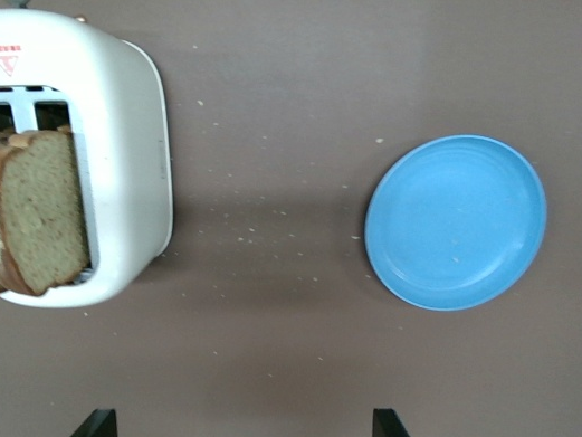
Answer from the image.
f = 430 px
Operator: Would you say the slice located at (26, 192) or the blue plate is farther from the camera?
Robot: the blue plate
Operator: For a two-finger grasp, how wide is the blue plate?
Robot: 19.9 centimetres
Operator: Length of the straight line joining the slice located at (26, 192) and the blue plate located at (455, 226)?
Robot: 42.6 centimetres
